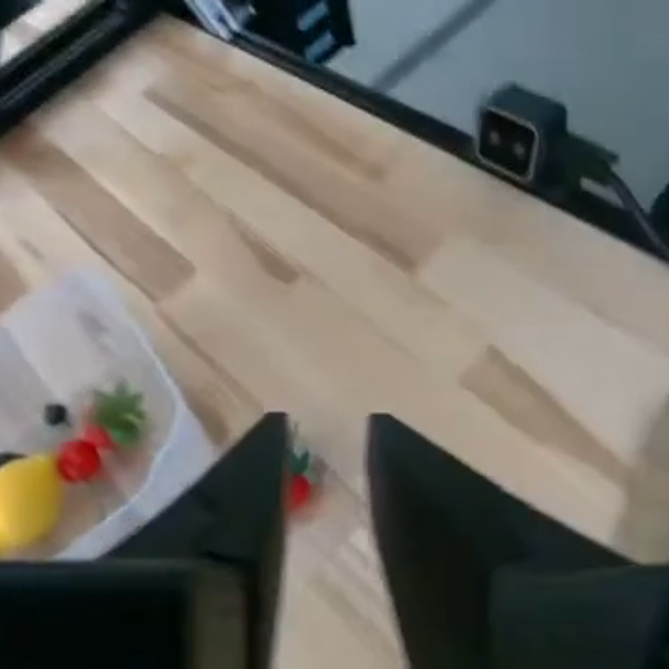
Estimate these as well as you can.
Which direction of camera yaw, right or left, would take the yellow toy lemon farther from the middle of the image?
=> right
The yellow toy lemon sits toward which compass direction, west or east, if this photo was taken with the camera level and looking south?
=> east
